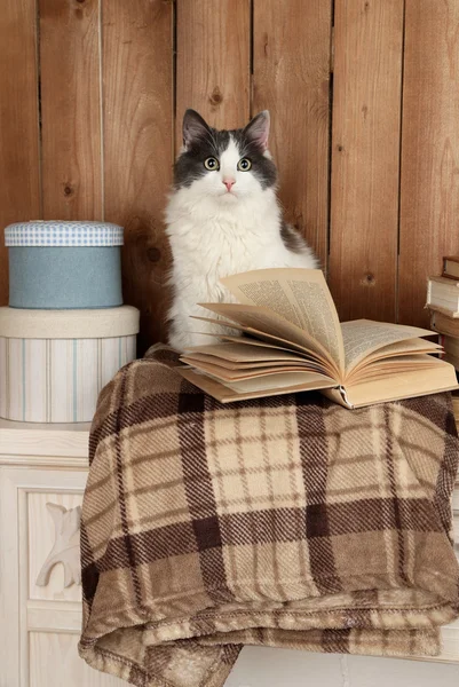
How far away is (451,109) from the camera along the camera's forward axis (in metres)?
1.38

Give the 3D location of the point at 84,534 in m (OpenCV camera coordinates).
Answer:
(-0.20, 0.26, 0.99)

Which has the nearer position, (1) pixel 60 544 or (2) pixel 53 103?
(1) pixel 60 544

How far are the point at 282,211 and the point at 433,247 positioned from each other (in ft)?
1.00

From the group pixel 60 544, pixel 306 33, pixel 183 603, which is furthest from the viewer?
pixel 306 33

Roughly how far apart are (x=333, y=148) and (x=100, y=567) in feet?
2.95

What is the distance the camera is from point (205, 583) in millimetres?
908

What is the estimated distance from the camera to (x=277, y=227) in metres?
1.26

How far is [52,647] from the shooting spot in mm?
1193

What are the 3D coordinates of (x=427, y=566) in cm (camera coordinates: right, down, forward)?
(24, 26, 87)

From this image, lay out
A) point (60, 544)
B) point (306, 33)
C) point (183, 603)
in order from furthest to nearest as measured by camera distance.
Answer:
point (306, 33), point (60, 544), point (183, 603)

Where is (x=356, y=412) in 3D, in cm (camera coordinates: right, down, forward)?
(17, 9, 96)

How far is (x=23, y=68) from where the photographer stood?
4.80 ft

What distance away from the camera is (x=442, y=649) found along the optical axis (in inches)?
39.1

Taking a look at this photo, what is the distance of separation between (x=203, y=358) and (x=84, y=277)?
33 cm

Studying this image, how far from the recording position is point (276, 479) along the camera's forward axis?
3.06 feet

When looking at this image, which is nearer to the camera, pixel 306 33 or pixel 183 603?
pixel 183 603

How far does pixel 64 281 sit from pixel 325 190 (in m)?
0.54

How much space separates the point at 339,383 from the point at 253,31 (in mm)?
804

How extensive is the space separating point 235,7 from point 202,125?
35 cm

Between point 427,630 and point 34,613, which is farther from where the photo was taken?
point 34,613

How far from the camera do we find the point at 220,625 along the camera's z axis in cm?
92

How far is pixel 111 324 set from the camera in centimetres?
125
